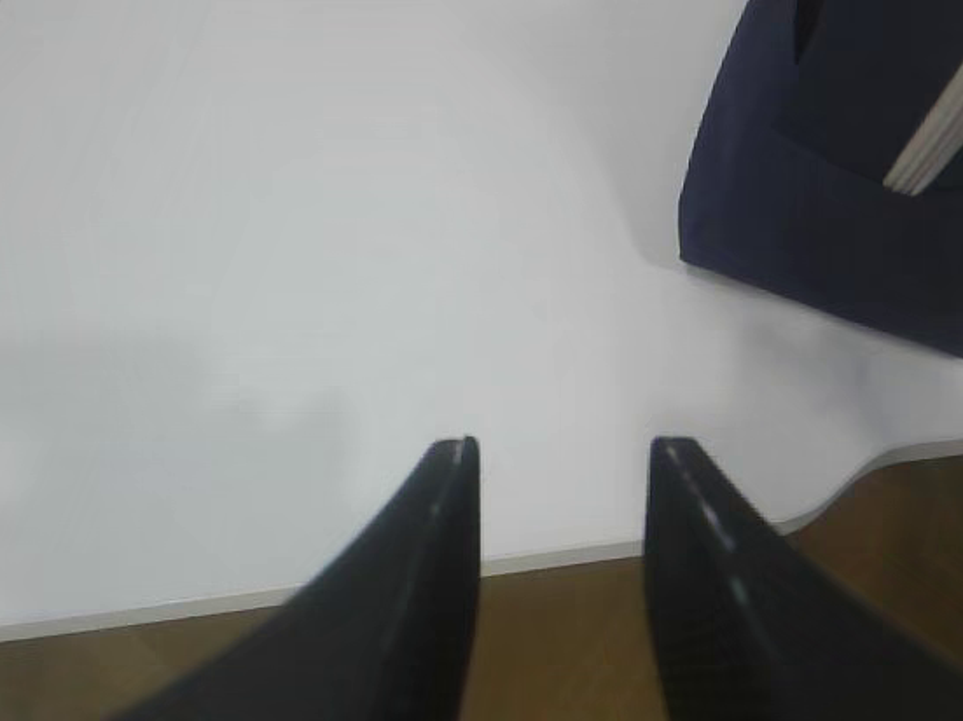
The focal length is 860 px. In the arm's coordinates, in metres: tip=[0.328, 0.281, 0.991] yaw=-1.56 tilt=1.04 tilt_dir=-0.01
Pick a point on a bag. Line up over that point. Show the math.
Bag: at (881, 147)
Spot straight below the gripper: below the picture
Gap right in the picture ≈ 0.113 m
Gap up in the picture ≈ 0.169 m
Picture right, in the arm's axes = (cos(yaw), sin(yaw)) = (cos(-1.56), sin(-1.56)) = (0.011, -1.000)
Picture up, in the arm's axes = (-sin(yaw), cos(yaw)) = (1.000, 0.011)
Move = gap right · picture right + gap up · picture up = 0.113 · (0.011, -1.000) + 0.169 · (1.000, 0.011) = (0.170, -0.111) m
Goal = tip + move = (0.328, 0.281) + (0.170, -0.111) = (0.498, 0.170) m
Distance to move = √(0.170² + (-0.111)²) = 0.203 m
Lined up before moving (within 0.02 m)? 0.203 ≥ 0.02, so no
